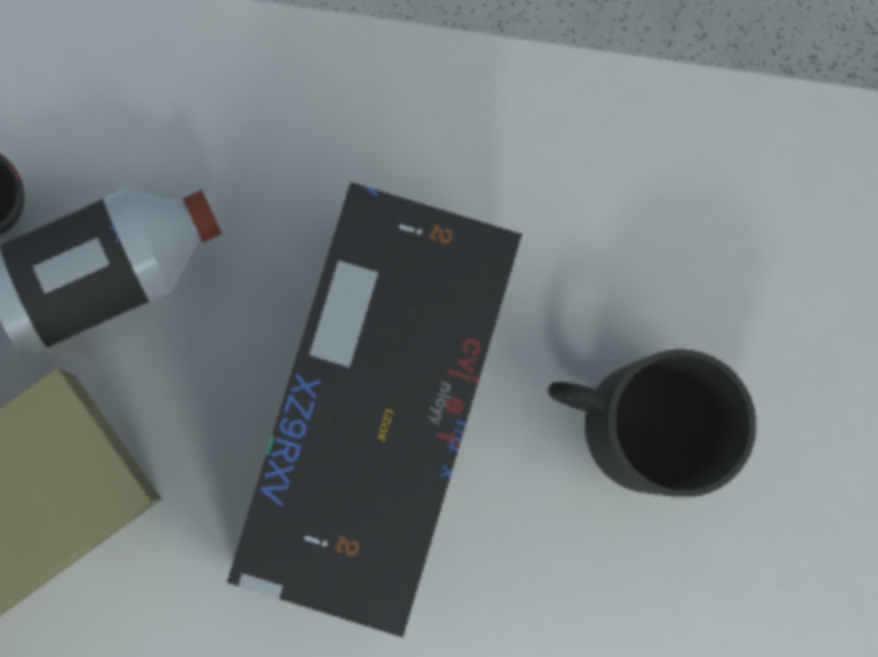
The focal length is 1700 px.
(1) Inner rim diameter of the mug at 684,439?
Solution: 76mm
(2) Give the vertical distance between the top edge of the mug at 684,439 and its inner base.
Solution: 81mm
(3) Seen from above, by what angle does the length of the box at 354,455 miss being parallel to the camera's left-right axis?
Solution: 73 deg
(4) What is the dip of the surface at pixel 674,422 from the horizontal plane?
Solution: 0 deg
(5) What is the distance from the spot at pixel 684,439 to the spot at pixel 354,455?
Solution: 240mm
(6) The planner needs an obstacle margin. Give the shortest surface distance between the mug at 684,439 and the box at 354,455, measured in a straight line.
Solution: 47mm
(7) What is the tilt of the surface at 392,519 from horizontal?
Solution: 0 deg
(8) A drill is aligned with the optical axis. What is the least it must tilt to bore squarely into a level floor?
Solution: 7 deg
